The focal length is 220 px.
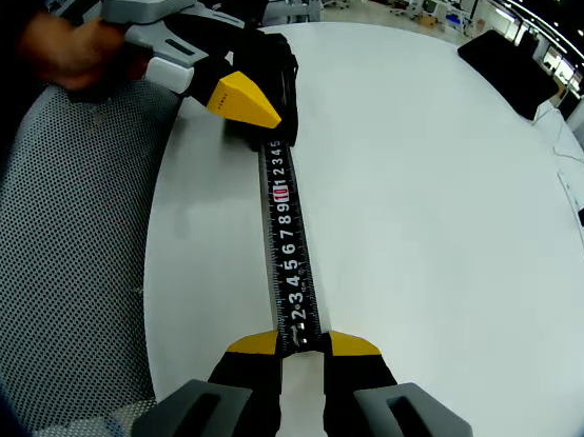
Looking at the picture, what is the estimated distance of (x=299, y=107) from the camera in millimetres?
203

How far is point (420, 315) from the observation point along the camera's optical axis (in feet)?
0.399

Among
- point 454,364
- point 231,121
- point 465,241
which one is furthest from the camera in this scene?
point 231,121

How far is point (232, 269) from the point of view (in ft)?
0.472

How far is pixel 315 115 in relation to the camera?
197 millimetres

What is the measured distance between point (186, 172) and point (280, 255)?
0.123m

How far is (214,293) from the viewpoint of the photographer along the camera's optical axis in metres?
0.138

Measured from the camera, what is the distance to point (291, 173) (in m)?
0.147

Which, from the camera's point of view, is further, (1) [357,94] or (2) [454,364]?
(1) [357,94]

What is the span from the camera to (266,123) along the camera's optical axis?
0.141m

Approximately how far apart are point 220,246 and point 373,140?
155 mm

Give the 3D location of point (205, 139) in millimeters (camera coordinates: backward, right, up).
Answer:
(-195, -85, 76)

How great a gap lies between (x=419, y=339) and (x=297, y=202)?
0.403 feet

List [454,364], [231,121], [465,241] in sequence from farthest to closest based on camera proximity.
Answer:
[231,121], [465,241], [454,364]

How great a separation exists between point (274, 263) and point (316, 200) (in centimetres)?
6.1

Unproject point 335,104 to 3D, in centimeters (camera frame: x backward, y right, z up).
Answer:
(-20.3, 4.3, 11.6)

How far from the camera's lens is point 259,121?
0.458 feet

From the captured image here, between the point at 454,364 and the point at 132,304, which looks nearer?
the point at 454,364

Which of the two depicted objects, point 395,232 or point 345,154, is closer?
point 395,232

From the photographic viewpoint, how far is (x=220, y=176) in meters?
0.175

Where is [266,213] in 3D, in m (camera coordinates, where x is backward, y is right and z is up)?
(-0.141, -0.016, 0.003)

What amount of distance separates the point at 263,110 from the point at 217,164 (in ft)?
0.229

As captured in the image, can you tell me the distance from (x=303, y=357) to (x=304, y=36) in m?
0.439
